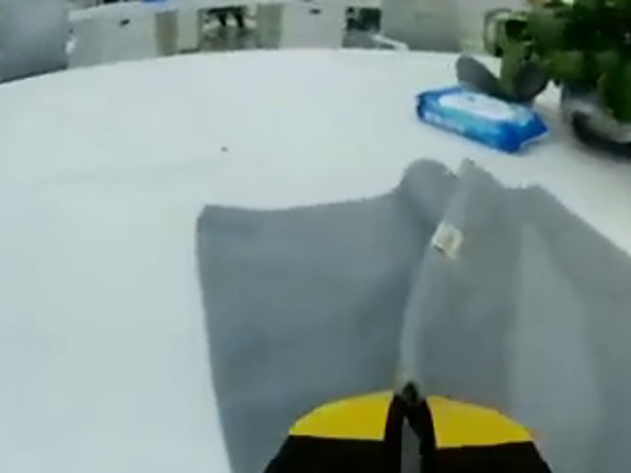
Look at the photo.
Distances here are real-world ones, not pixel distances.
How far is the spot at pixel (192, 432) away from the spot at pixel (234, 96)?
=> around 54.0 cm
The spot at pixel (188, 372) from the spot at pixel (178, 310), distance?
=> around 5.1 cm
Find out if the spot at pixel (178, 310) is farther than 45 cm from the camera
=> no
How far off is the spot at pixel (108, 184) from whoever took this picture?
=> around 39.6 cm
Work out how far the spot at pixel (336, 374) is from the camera's viewpoint.
=> around 21.8 cm
What depth would a depth sensor at the camera report for the spot at pixel (234, 96)?
=> around 62.9 cm
